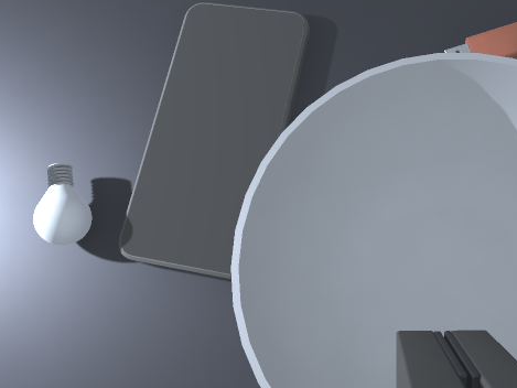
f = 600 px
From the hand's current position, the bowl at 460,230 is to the right.
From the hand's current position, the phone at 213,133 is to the left.
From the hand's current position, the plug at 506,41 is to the right.
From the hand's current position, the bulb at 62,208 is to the left.
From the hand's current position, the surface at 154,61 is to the left.
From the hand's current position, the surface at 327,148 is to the left.
